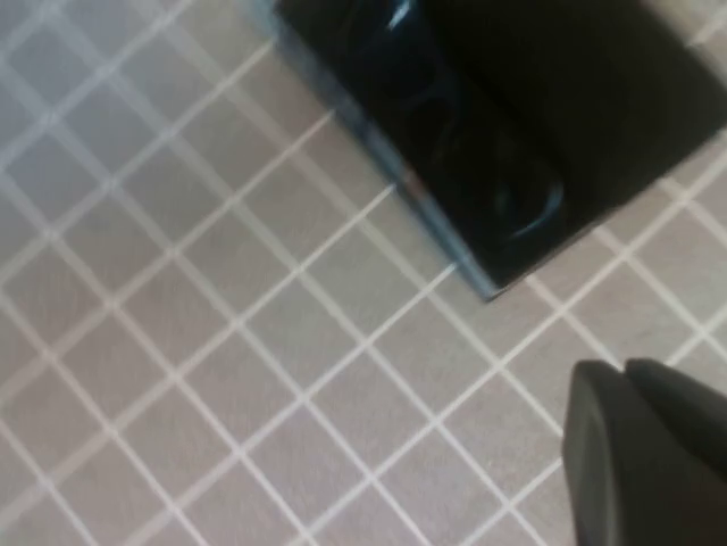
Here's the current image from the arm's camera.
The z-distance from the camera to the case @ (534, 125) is 28.5 centimetres.
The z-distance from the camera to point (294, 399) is 31.4 centimetres.
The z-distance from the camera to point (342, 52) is 30.0 centimetres.
